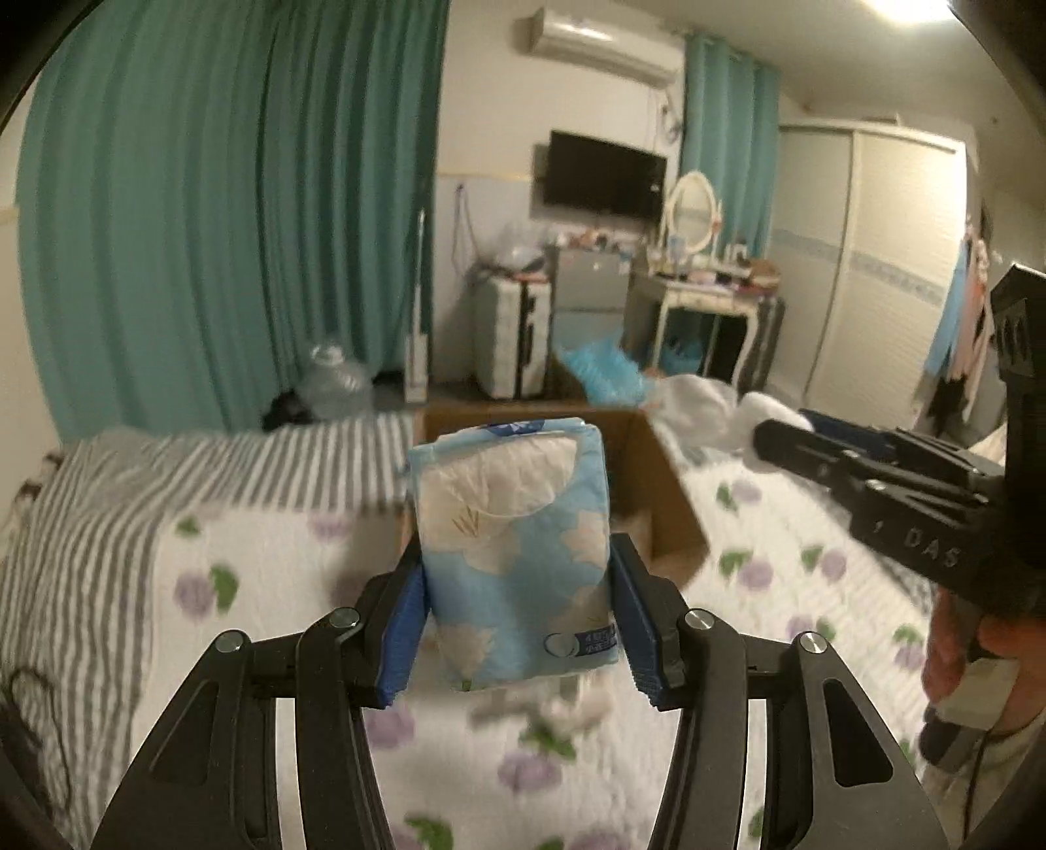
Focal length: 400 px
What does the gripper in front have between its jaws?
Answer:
It is holding a soft light-blue packet with a pale floral pattern.
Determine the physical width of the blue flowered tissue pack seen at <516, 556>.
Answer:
About 50 mm across.
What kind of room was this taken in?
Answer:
A lived-in bedroom
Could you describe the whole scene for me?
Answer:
A black gripper with blue pads holds up a packet above a bed with floral and striped bedding, where an open cardboard box sits. A second gripper held by a person comes in from the right. Behind the bed are teal curtains, a wall-mounted TV, an air conditioner, a dressing table with an oval mirror and a white wardrobe.
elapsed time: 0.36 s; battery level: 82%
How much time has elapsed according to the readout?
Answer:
0.36 s
